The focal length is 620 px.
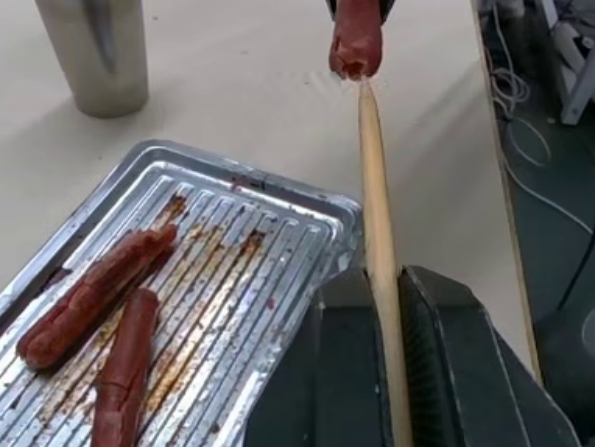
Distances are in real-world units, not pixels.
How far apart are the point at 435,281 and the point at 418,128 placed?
316mm

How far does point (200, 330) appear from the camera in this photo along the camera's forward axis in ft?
0.916

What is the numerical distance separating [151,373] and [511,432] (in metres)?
0.224

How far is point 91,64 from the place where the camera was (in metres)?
0.369

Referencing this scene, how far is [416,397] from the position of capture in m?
0.074

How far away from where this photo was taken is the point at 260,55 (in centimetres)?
44.4

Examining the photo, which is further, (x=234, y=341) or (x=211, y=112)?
(x=211, y=112)

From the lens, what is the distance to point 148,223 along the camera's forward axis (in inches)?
12.77

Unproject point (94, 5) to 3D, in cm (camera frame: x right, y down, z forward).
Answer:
(-11.0, -11.8, 34.4)

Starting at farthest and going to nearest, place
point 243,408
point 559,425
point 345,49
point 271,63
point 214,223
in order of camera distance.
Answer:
1. point 271,63
2. point 214,223
3. point 243,408
4. point 345,49
5. point 559,425

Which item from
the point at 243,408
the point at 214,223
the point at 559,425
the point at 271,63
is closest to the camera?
the point at 559,425

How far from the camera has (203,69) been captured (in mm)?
430

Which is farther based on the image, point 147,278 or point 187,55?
point 187,55

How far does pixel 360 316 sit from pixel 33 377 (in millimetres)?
227

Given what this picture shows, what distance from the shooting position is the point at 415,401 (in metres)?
0.074

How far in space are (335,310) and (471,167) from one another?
306 millimetres

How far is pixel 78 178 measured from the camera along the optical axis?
35.2 centimetres

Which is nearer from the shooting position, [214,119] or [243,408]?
[243,408]

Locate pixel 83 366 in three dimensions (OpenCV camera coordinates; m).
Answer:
(-0.091, 0.061, 0.266)

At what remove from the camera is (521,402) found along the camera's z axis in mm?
63

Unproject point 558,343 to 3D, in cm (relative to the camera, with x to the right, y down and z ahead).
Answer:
(20.3, 9.4, 46.4)

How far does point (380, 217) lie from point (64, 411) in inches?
7.43

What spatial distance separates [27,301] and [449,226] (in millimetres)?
212
